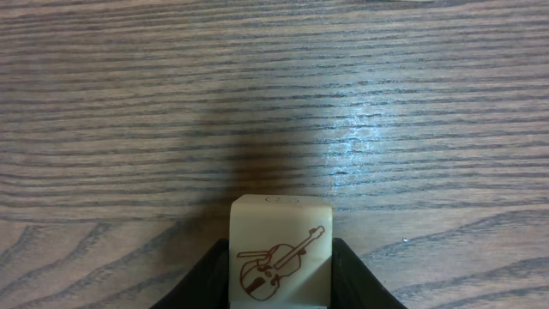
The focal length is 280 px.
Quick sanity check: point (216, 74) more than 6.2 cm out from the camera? Yes.
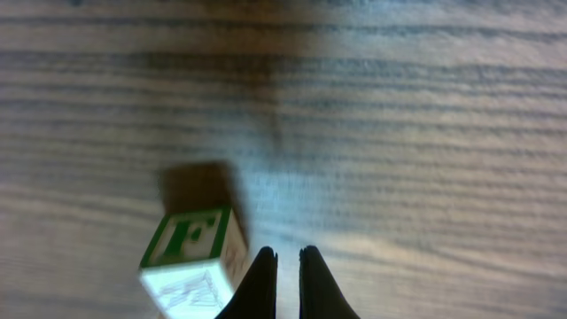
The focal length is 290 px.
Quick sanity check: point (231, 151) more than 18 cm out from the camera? No.
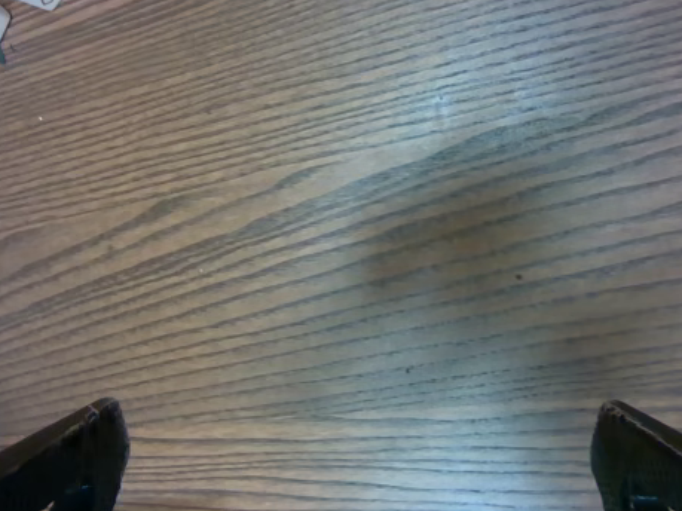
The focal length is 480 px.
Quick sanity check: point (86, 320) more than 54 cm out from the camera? No.
